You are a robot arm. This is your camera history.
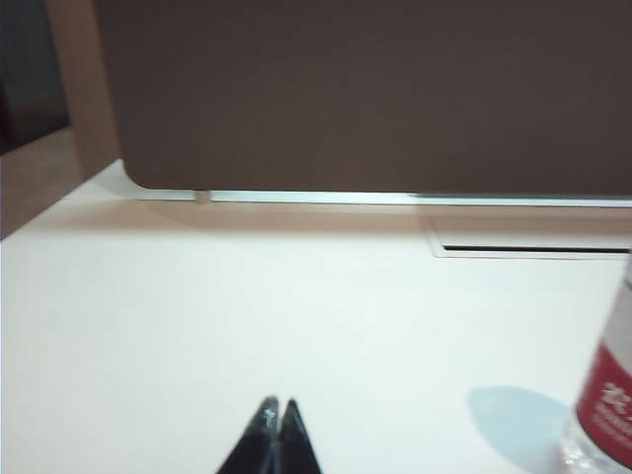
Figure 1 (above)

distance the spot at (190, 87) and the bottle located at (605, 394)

roughly 52.6 cm

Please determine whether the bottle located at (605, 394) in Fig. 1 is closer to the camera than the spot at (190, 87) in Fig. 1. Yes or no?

yes

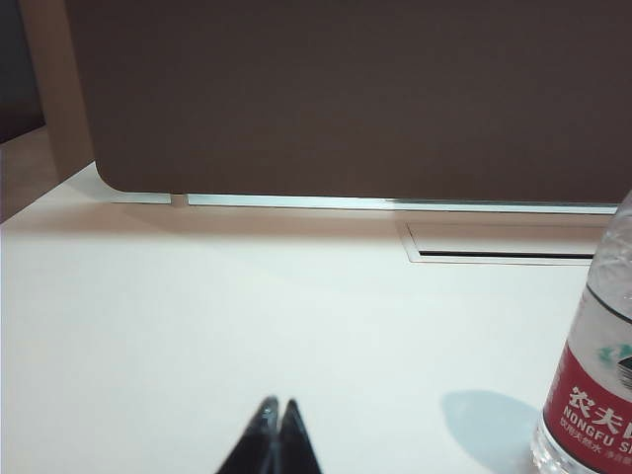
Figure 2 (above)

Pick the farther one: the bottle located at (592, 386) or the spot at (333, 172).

the spot at (333, 172)

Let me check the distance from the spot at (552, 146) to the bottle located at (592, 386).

roughly 45.7 cm

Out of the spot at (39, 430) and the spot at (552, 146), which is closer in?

the spot at (39, 430)

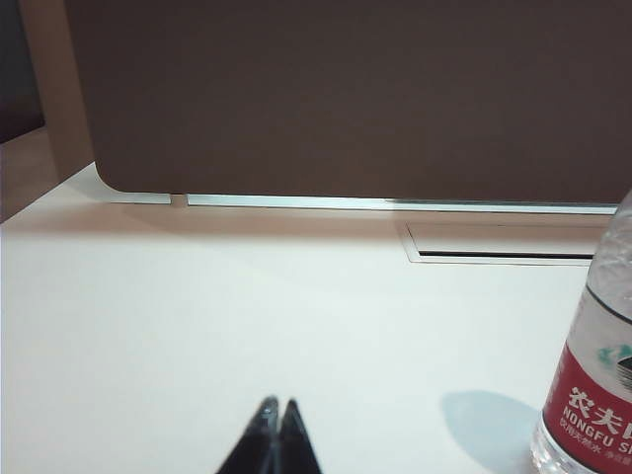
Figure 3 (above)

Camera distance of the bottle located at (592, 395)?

roughly 22.4 cm

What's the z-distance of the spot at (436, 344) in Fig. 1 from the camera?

roughly 37.4 cm

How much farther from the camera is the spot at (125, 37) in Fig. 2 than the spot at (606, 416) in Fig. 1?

29.2 cm

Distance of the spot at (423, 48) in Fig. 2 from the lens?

roughly 53.4 cm

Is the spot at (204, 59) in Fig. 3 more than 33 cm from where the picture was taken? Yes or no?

yes

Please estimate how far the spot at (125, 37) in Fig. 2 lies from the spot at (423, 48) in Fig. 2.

roughly 34.8 cm

